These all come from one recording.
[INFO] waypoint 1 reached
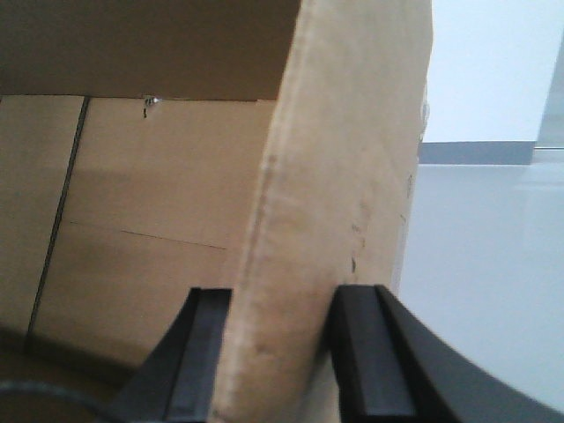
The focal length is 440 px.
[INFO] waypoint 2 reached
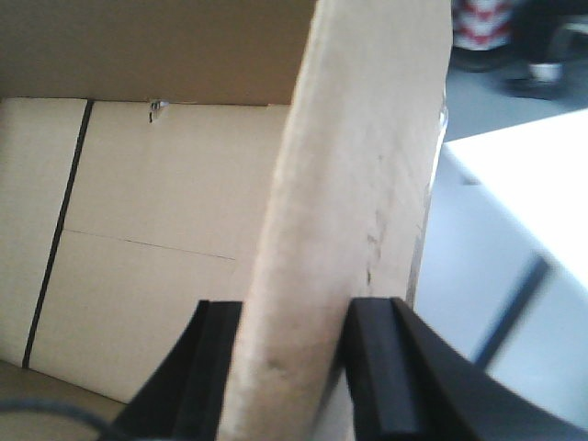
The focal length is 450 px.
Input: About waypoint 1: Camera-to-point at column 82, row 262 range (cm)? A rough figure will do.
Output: 40 cm.
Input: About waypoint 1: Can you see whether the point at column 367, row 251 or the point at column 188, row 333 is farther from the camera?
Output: The point at column 367, row 251.
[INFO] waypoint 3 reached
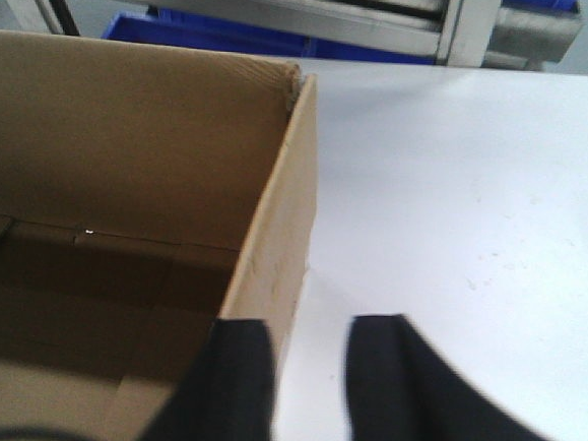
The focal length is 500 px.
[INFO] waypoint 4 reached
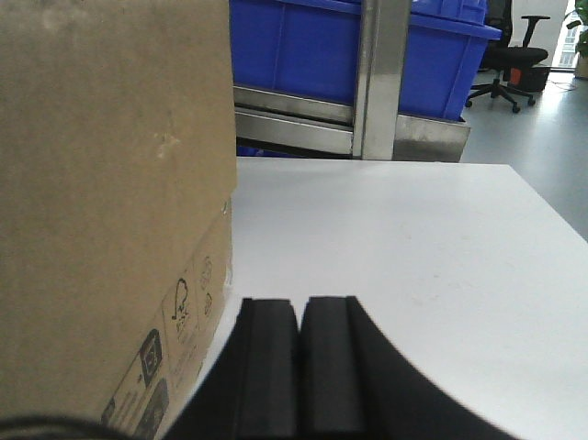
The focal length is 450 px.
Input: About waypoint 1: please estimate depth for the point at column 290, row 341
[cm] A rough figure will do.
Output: 8 cm.
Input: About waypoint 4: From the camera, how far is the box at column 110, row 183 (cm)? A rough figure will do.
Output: 17 cm.
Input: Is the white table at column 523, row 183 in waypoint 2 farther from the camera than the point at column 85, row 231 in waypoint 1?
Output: Yes.
